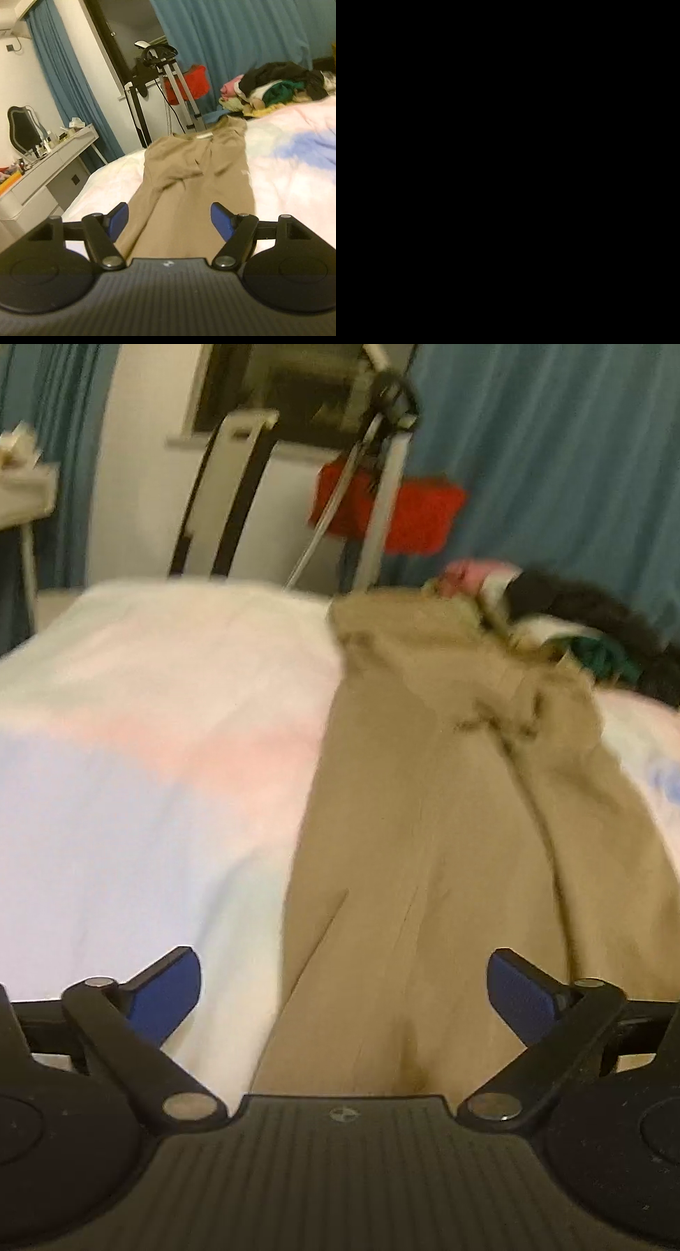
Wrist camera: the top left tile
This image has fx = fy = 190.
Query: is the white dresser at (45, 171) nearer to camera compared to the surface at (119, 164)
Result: No.
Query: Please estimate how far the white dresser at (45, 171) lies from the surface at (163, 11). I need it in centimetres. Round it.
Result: It's about 156 centimetres.
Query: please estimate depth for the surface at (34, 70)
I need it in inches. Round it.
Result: It's roughly 60 inches from the lens.
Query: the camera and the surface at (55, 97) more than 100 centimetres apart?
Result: Yes.
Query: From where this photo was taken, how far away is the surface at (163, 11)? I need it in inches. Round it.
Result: I'd estimate 46 inches.
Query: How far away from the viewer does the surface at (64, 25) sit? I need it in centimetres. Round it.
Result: 142 centimetres, roughly.
